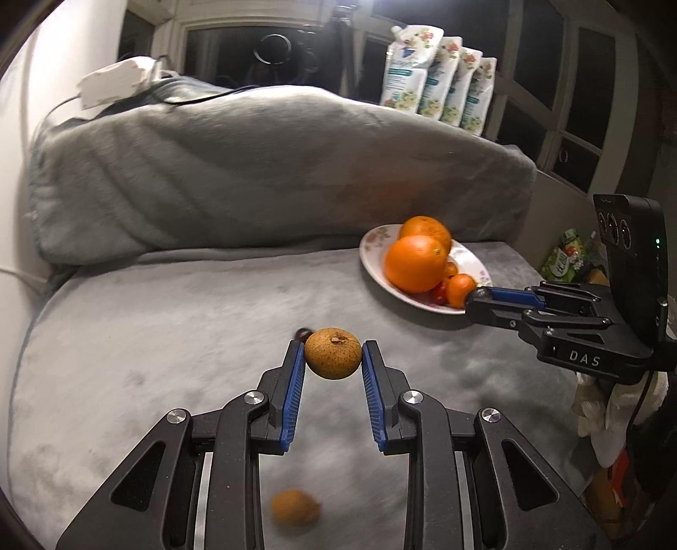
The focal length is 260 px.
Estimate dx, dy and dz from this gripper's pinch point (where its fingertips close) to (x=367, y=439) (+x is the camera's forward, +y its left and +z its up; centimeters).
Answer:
(3.8, -2.5, -8.4)

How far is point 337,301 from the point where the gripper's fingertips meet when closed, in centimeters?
14.6

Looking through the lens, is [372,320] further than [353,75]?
No

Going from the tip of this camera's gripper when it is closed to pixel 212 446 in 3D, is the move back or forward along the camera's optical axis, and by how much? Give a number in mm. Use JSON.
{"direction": "back", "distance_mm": 68}

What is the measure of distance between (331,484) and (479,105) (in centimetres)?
70.0

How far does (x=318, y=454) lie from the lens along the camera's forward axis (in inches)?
6.13

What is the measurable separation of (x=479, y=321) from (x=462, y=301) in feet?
0.283

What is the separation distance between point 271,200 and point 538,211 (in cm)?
61.4

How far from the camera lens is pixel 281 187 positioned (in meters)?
0.269

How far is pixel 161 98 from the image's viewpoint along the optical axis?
0.584ft

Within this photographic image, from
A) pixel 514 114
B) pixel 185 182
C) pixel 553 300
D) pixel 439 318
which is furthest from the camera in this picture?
pixel 514 114

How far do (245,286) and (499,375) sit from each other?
0.291m

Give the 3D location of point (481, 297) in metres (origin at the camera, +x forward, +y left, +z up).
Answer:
(0.174, -0.112, -0.012)

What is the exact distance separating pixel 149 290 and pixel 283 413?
258 mm

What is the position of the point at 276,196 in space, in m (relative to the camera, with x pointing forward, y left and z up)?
(0.274, 0.063, 0.094)

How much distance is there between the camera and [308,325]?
247 millimetres

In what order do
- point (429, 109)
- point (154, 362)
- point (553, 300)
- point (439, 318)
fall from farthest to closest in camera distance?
point (429, 109), point (439, 318), point (154, 362), point (553, 300)

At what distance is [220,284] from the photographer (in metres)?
0.270

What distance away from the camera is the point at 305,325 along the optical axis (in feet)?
0.810

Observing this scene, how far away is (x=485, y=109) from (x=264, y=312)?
0.621 m

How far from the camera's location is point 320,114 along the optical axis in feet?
0.762

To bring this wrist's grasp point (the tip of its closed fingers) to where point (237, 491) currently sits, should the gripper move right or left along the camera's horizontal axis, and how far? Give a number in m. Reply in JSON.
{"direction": "left", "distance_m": 0.021}

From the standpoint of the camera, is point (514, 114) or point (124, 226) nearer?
point (124, 226)

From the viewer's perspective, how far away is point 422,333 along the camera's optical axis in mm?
258

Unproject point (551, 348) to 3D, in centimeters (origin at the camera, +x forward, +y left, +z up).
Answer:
(10.3, -12.1, -3.7)

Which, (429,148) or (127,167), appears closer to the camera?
(127,167)

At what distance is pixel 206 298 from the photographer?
249mm
